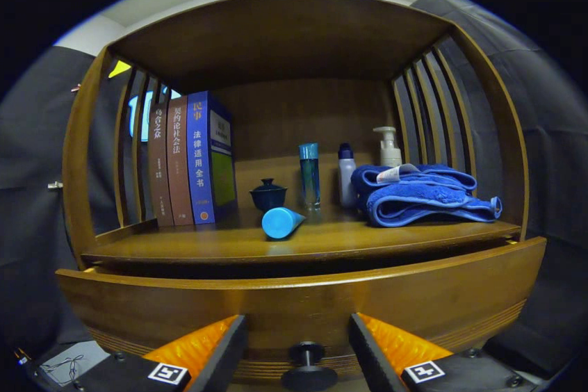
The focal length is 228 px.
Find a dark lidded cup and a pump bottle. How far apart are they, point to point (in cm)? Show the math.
Dark lidded cup: pixel (268, 194), depth ≈ 39.3 cm
Pump bottle: pixel (389, 147), depth ≈ 41.1 cm
Gap across the image ≈ 26.8 cm
Depth gap = 41.1 - 39.3 = 1.8 cm
Total distance = sqrt(gap across the image^2 + depth gap^2) = sqrt(26.8^2 + 1.8^2) = 26.9 cm
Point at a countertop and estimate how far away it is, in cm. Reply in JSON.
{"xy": [335, 241], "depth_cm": 20.3}
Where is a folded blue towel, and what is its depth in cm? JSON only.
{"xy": [421, 194], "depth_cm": 21.6}
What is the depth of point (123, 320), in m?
0.133
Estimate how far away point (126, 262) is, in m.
0.177
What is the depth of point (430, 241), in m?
0.174
